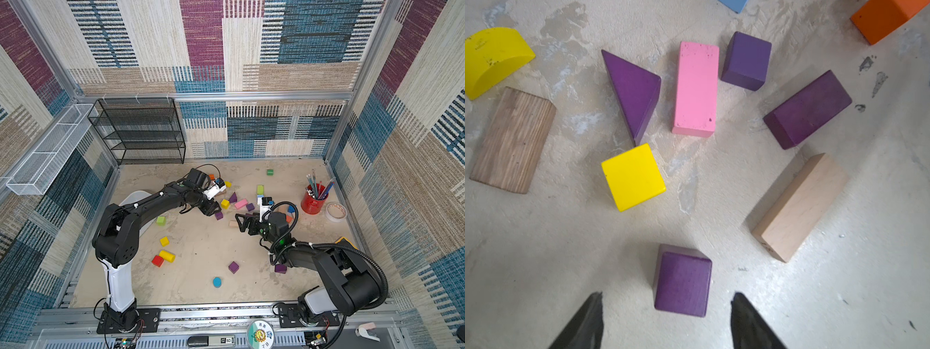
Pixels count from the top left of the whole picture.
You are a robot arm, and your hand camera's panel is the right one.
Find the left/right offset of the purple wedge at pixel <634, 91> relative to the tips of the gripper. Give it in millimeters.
Left 20 mm.
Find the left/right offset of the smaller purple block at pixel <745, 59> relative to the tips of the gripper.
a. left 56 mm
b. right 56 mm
b.
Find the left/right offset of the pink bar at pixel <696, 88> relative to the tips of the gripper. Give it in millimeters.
Right 19 mm.
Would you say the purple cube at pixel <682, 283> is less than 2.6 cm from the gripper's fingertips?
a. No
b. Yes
a.
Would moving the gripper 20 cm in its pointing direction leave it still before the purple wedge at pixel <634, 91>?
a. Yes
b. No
b.
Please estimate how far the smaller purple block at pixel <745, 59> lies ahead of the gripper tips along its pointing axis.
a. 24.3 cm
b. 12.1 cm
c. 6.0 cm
b.
